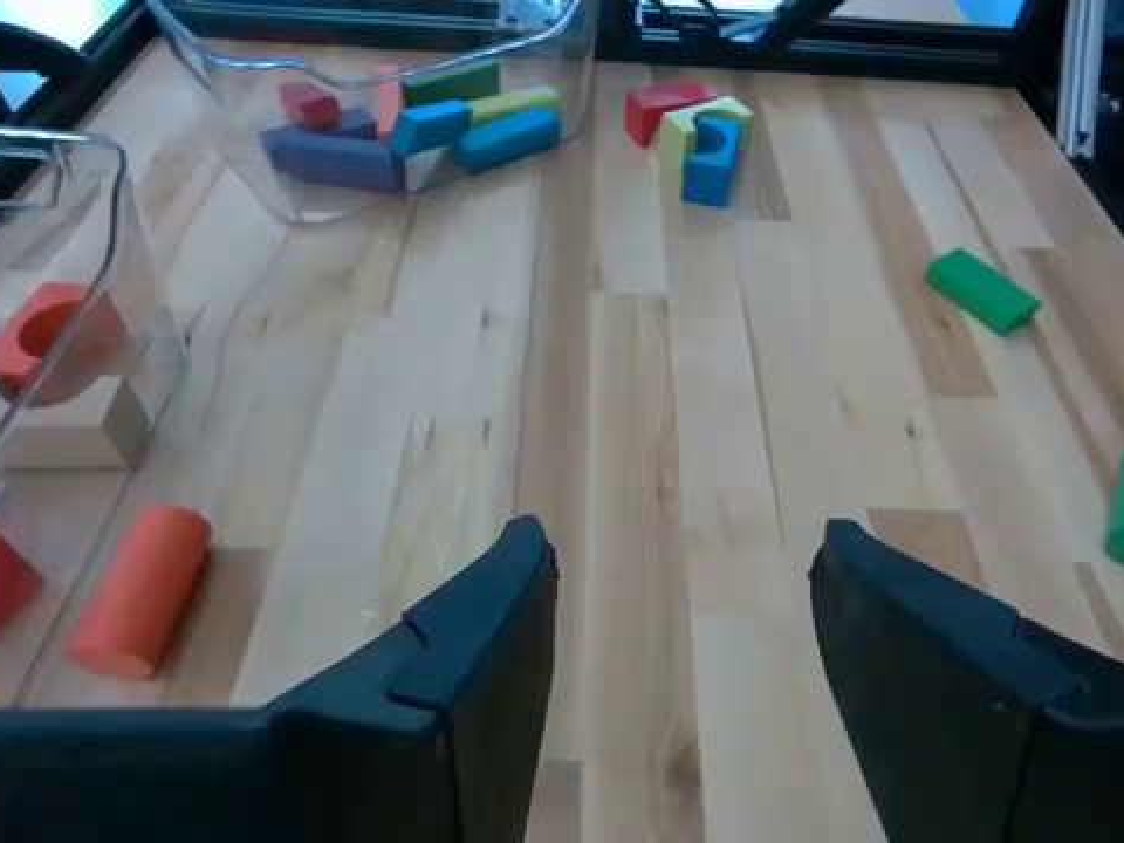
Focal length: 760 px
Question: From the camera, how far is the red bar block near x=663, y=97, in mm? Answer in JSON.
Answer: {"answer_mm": 537}

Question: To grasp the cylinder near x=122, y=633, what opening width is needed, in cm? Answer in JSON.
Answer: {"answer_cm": 3.0}

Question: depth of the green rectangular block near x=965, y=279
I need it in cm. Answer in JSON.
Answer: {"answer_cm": 44.9}

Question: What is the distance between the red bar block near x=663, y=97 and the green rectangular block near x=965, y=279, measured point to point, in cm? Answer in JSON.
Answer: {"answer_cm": 24.4}

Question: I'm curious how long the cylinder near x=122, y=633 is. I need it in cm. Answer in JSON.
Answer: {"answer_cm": 6.5}

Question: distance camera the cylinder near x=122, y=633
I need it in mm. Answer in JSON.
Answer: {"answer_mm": 267}

